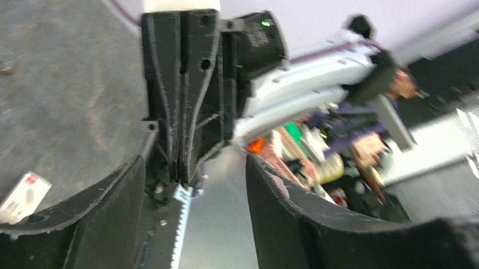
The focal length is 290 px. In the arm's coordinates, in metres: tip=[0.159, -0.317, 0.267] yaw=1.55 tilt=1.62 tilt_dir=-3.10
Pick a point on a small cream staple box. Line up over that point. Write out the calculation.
Small cream staple box: pixel (19, 206)
Spot straight below the gripper: (167, 176)
Gap right in the picture ≈ -0.014 m
Gap up in the picture ≈ 0.060 m, ignoring height (the point only appears below the landing spot because of the viewpoint)
Picture right, in the arm's axes = (cos(yaw), sin(yaw)) = (cos(1.55), sin(1.55)) = (0.021, 1.000)
Picture up, in the arm's axes = (-sin(yaw), cos(yaw)) = (-1.000, 0.021)
Move = gap right × picture right + gap up × picture up = -0.014 × (0.021, 1.000) + 0.060 × (-1.000, 0.021) = (-0.060, -0.013) m
Goal = tip + move = (0.159, -0.317) + (-0.060, -0.013) = (0.099, -0.330) m
Length of the move = √((-0.060)² + (-0.013)²) = 0.061 m
Lined up to begin with (within 0.02 m)? 0.061 ≥ 0.02, so no
